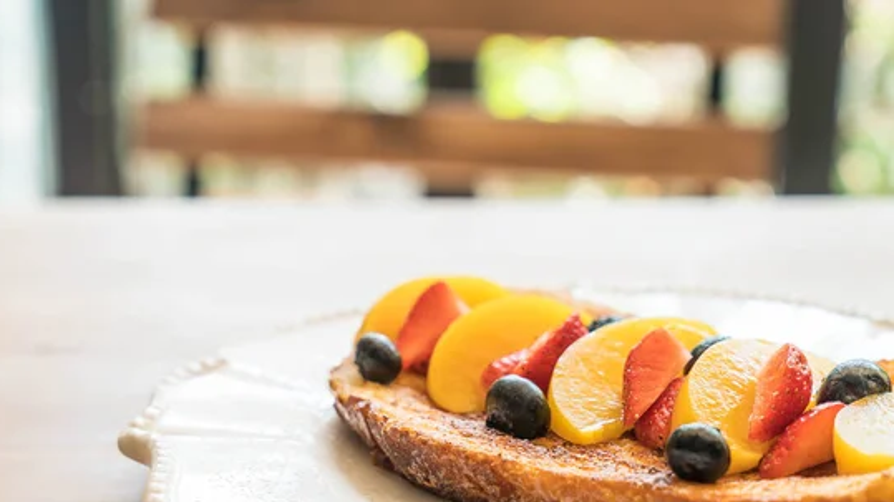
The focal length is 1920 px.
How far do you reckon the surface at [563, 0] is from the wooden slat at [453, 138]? ~11.1 cm
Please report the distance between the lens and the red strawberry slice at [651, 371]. ~48.3 cm
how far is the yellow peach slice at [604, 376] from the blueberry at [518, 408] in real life ~2.5 cm
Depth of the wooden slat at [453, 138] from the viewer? ~122.2 cm
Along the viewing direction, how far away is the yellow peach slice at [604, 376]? ~49.0 cm
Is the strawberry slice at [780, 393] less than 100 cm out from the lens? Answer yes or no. yes
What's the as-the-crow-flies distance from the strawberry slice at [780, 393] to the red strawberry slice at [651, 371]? ~3.6 cm
